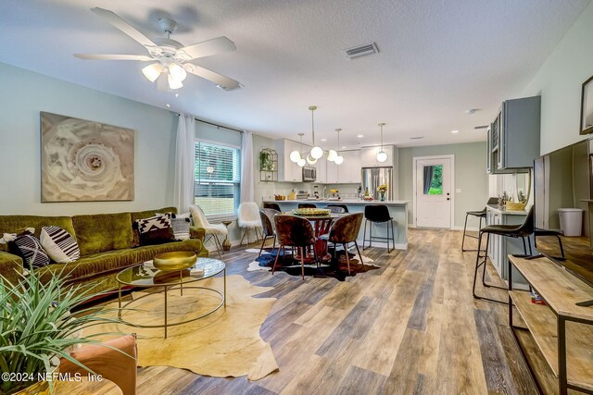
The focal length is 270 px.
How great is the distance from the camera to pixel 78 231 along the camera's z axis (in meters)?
3.23

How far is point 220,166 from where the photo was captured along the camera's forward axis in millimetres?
5598

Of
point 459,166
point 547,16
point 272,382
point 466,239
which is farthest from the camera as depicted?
point 459,166

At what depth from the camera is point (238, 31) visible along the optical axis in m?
2.28

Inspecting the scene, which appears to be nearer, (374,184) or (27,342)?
(27,342)

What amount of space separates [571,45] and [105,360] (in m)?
3.72

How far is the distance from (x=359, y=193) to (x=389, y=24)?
6453 mm

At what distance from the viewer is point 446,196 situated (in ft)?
25.3

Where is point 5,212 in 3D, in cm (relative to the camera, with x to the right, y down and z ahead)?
(-314, 16, 293)

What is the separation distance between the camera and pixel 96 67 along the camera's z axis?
294 cm

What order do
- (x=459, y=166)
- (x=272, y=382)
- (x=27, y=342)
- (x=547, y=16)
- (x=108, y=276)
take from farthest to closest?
(x=459, y=166) > (x=108, y=276) > (x=547, y=16) > (x=272, y=382) > (x=27, y=342)

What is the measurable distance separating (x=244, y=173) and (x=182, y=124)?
1.69 metres

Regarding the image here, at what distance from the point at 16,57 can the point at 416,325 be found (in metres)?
4.60

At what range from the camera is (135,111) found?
406 cm

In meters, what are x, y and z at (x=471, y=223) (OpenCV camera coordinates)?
(4.79, 0.71, 7.45)

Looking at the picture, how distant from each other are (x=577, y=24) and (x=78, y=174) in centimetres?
524

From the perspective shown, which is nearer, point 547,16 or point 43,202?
point 547,16

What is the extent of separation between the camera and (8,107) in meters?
2.91

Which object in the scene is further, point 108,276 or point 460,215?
point 460,215

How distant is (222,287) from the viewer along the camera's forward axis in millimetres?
3287

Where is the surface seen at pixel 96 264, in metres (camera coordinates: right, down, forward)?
(-2.04, 0.68, 2.77)

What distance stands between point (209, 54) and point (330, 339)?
7.87 ft

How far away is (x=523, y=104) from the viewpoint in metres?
2.97
